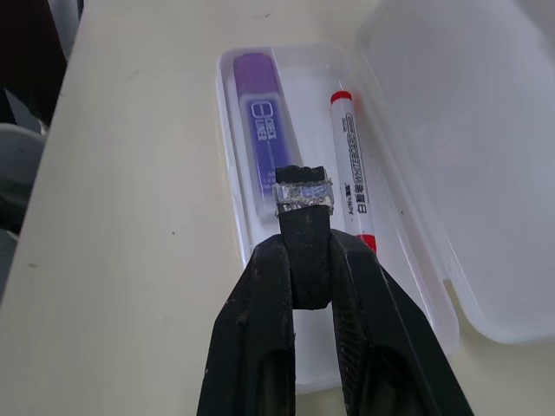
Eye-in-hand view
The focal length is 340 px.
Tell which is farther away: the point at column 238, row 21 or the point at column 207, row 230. the point at column 238, row 21
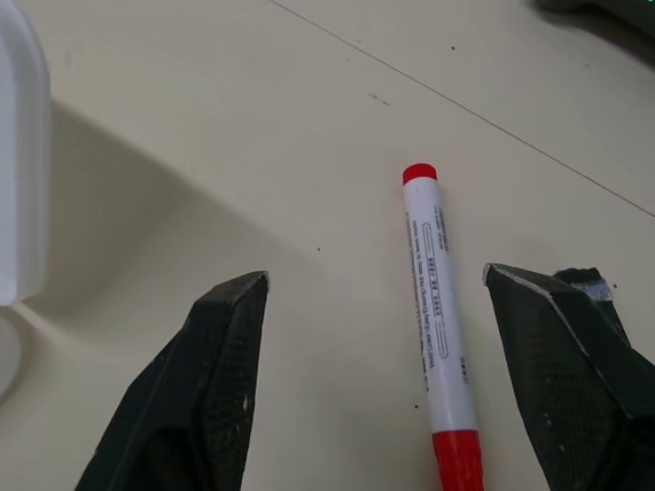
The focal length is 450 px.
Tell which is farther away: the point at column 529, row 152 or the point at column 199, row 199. the point at column 529, row 152
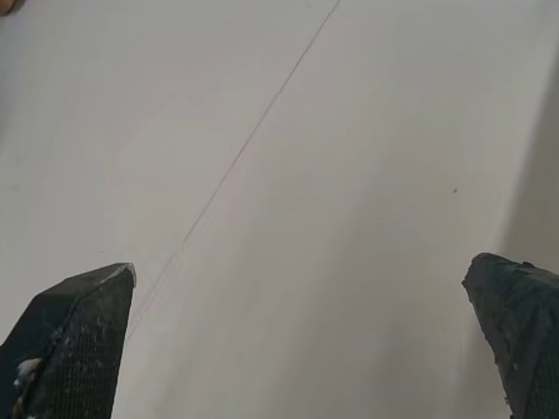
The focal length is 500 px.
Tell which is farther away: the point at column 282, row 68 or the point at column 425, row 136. the point at column 282, row 68
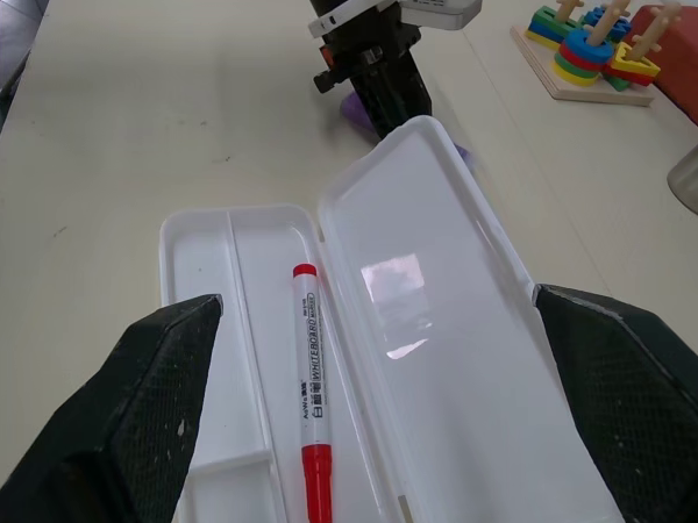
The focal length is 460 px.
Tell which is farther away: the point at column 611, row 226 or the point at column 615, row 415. the point at column 611, row 226
